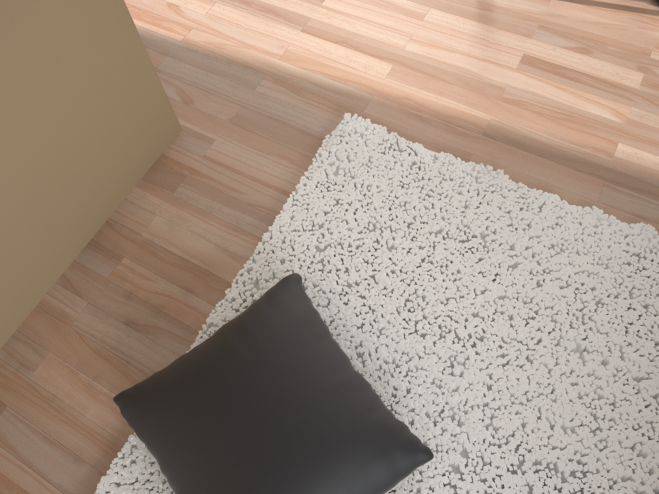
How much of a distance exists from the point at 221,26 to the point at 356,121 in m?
0.77

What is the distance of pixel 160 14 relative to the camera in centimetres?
243

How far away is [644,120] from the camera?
2.02 m

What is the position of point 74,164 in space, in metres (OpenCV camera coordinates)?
(-0.75, -0.24, 1.74)

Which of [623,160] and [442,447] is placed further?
[623,160]

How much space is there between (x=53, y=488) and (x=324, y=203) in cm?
107

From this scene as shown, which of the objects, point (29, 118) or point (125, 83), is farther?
point (125, 83)

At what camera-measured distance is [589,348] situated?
5.51ft

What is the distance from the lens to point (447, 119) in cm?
208

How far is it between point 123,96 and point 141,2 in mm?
916

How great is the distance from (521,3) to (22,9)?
182 centimetres

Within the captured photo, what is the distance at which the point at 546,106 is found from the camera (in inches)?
81.9

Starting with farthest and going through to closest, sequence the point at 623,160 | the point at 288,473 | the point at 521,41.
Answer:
the point at 521,41 → the point at 623,160 → the point at 288,473

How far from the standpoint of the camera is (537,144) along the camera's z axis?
2.01m

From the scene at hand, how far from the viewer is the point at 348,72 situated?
2212 millimetres

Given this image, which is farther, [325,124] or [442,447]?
[325,124]

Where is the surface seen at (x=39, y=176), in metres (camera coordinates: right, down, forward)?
(-0.80, -0.19, 1.64)

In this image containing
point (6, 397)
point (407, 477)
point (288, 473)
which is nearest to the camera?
point (288, 473)

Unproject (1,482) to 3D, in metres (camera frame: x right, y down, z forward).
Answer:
(-0.86, 0.61, 1.67)

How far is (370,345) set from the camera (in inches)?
67.7

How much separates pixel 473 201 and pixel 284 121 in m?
0.73

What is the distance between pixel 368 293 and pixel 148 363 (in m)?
0.66

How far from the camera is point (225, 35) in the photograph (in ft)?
7.69
